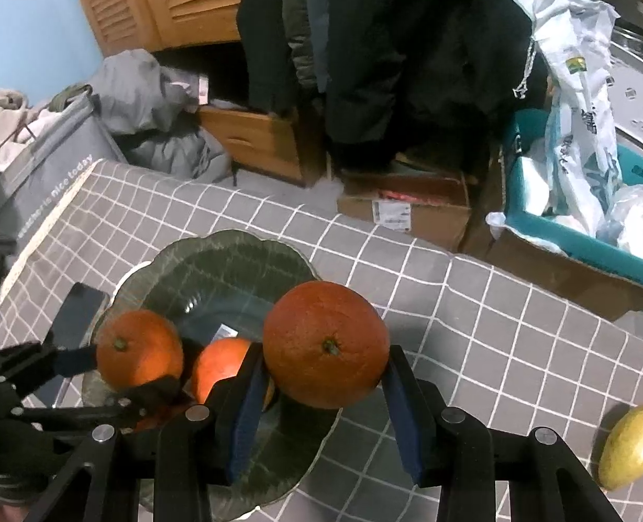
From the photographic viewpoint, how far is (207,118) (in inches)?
31.90

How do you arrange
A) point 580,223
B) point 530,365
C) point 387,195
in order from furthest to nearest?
point 387,195, point 580,223, point 530,365

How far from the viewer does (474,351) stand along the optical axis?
232mm

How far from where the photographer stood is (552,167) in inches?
14.24

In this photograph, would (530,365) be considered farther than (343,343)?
Yes

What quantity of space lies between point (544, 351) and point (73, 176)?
697 mm

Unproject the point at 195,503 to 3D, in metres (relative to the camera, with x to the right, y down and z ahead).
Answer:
(-0.024, 0.045, 0.044)

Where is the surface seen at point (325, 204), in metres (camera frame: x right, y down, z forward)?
(0.010, -0.148, 0.838)

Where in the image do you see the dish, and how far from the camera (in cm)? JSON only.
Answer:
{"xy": [212, 268], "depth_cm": 30.3}

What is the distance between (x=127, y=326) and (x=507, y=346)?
0.285m

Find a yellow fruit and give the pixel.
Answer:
(631, 444)

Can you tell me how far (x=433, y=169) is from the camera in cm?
71.0

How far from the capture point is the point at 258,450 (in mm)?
215

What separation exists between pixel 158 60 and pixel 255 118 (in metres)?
0.371

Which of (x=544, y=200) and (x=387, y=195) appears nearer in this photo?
(x=544, y=200)

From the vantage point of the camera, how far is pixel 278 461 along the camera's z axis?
203mm

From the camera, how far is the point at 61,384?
254 millimetres

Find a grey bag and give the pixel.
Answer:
[44,164]

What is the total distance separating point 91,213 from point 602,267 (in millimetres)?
733

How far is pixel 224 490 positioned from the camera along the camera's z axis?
197mm
